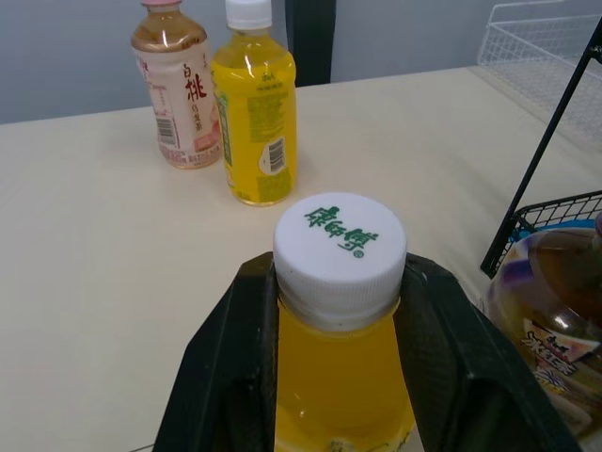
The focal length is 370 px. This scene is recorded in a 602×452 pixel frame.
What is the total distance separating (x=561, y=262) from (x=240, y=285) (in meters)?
0.103

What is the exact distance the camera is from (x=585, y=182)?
1.165 ft

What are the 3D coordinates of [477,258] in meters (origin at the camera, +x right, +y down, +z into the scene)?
(0.134, 0.024, 0.284)

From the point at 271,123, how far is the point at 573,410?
23.2cm

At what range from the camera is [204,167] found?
366 millimetres

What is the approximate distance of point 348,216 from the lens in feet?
0.293

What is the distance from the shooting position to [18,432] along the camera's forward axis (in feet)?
0.629

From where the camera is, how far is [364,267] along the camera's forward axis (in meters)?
0.075

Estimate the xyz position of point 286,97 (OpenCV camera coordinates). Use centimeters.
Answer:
(-1.2, -9.3, 26.6)

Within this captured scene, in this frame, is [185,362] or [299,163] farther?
[299,163]

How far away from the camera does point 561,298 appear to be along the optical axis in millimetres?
111

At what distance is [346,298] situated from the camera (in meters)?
0.074

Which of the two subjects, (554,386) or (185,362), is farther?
(554,386)

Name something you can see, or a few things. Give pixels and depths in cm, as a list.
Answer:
- white cap (340, 250): 7.9 cm

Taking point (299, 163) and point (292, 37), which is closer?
point (299, 163)

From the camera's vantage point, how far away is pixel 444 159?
38.2cm

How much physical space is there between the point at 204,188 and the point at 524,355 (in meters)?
0.285
